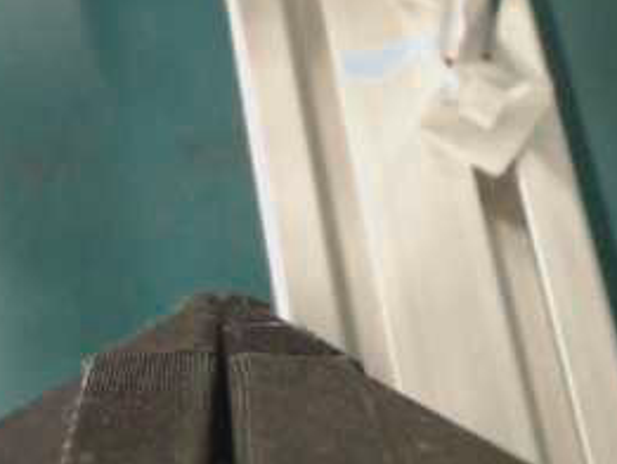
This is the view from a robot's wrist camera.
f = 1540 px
**Question:** From this vantage point, how far off is the surface at (x=528, y=290), in cm? Reply in plain English.
**Answer:** From where the picture was taken, the surface at (x=528, y=290) is about 28.4 cm away.

**Question:** How much more depth does the surface at (x=138, y=119) have than the surface at (x=332, y=455), in cm? Reply in plain English.
**Answer:** In this image, the surface at (x=138, y=119) is behind the surface at (x=332, y=455) by roughly 21.3 cm.

**Question:** how far away is the surface at (x=606, y=211) from the camera in this shot
Answer in cm. Reply in plain English.
**Answer:** From the lens, the surface at (x=606, y=211) is about 30.9 cm away.

**Question:** Tell me the distance from the viewpoint to the surface at (x=433, y=356). Answer in cm. Reply in plain English.
**Answer:** The surface at (x=433, y=356) has a depth from the camera of 27.6 cm.

**Question:** Would you say the surface at (x=183, y=48) is behind the surface at (x=603, y=323), depth-wise, from the camera's view? (yes/no)
**Answer:** yes

